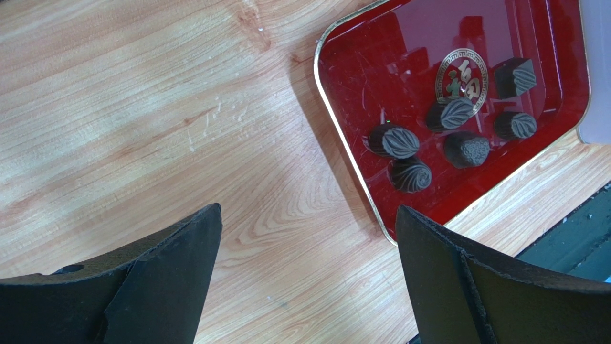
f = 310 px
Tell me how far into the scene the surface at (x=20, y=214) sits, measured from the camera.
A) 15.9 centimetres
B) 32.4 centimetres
A) 15.9 centimetres
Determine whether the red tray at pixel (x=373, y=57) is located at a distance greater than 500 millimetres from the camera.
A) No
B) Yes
A) No
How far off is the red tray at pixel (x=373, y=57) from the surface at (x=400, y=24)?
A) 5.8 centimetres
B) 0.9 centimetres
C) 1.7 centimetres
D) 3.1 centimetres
D) 3.1 centimetres
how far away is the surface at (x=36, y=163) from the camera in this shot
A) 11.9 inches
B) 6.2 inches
B) 6.2 inches
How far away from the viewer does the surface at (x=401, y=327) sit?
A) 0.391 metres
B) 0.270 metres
B) 0.270 metres
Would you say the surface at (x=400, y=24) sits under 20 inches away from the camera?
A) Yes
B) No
A) Yes
